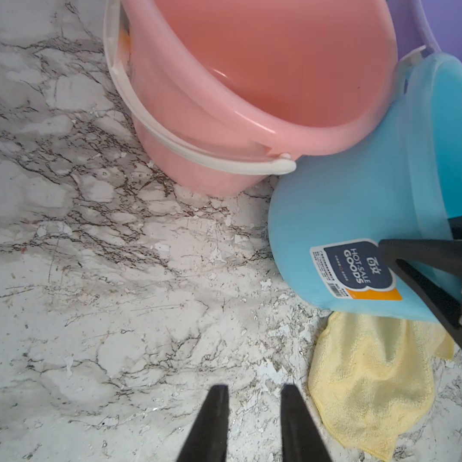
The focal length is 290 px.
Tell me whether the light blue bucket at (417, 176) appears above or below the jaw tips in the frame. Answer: The light blue bucket at (417, 176) appears above the jaw tips in the frame.
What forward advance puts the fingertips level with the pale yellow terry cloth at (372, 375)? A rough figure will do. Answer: Roughly 17 cm ahead of the tips.
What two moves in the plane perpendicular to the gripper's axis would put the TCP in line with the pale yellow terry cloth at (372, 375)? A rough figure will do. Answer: Move the gripper 14 cm to the right and 21 cm down.
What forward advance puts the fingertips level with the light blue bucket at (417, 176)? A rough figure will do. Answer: Roughly 10 cm ahead of the tips.
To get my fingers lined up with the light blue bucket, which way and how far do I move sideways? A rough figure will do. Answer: 10 cm to the right, approximately.
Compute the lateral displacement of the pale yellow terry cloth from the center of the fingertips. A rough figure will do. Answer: Close to 14 cm to the right.
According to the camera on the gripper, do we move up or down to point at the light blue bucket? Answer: The answer is up.
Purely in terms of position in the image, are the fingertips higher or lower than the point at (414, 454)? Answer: The fingertips are higher in the image.
